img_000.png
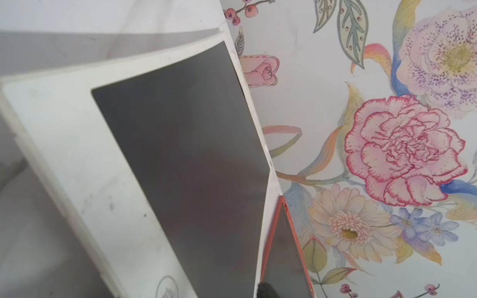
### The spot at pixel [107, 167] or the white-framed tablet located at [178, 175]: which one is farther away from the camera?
white-framed tablet located at [178, 175]

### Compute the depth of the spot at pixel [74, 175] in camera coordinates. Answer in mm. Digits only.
59

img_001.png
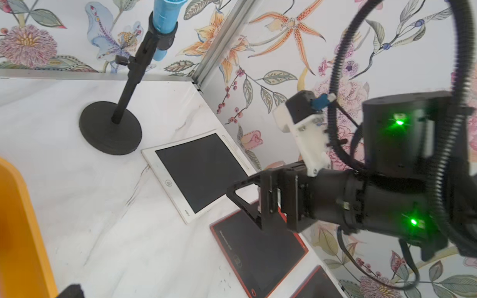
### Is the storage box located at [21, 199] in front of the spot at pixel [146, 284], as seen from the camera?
yes

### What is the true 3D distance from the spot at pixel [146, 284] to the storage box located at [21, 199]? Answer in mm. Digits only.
187

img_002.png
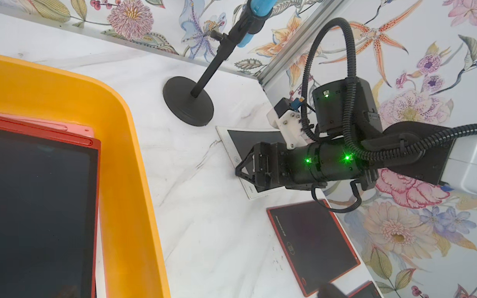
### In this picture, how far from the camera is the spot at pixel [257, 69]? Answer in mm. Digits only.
827

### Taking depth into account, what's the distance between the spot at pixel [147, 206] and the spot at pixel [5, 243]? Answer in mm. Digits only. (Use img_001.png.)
193

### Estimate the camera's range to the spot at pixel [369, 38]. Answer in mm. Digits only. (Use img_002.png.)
689

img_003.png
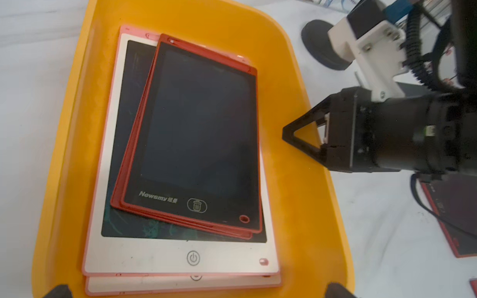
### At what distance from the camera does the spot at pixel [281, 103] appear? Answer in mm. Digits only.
328

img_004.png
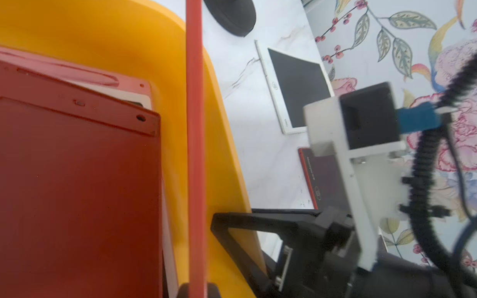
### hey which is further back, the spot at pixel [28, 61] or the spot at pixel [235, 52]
spot at pixel [235, 52]

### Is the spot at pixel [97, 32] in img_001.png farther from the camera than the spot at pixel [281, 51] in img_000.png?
yes

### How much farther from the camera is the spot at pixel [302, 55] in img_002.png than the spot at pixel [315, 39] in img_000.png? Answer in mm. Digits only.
429

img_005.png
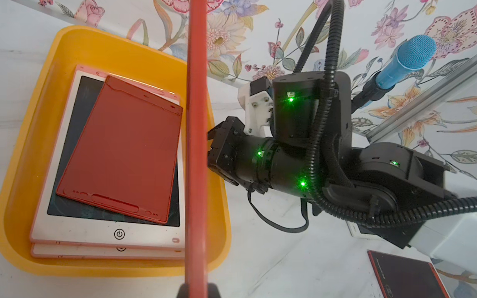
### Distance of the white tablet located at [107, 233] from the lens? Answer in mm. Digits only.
281

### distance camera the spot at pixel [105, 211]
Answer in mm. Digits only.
294

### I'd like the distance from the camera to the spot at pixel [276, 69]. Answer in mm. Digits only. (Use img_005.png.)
694

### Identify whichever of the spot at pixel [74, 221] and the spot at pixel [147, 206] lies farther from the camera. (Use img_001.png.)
spot at pixel [147, 206]

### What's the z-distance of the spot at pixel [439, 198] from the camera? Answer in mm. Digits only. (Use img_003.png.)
465

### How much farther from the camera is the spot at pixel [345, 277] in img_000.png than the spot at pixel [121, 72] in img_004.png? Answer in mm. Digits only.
263

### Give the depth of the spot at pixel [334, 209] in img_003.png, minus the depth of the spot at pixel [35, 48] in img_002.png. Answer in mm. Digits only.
-93

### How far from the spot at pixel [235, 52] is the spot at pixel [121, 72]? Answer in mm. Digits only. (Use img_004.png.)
212

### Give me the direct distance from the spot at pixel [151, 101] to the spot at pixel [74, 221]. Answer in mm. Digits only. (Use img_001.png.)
321

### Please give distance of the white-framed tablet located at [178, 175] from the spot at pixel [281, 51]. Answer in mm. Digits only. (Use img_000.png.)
320

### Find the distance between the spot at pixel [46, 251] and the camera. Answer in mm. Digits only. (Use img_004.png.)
127

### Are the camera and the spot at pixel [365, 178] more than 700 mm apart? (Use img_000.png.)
no

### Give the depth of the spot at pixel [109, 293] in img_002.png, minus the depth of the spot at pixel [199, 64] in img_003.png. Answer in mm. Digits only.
-85

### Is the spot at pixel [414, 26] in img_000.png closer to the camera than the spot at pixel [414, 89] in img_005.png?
yes

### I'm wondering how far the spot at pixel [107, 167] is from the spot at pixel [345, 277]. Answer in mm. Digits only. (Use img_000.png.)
505

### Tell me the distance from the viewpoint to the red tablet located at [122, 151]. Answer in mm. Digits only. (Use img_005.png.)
347

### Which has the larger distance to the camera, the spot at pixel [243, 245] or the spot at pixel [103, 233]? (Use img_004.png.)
spot at pixel [243, 245]

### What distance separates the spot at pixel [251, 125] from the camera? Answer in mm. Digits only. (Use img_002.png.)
625

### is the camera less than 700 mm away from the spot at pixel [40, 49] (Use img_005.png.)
yes

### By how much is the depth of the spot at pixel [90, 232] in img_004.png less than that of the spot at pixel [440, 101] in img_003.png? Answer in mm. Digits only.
56

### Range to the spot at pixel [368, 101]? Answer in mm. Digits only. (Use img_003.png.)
239

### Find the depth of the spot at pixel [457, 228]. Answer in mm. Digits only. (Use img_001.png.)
228

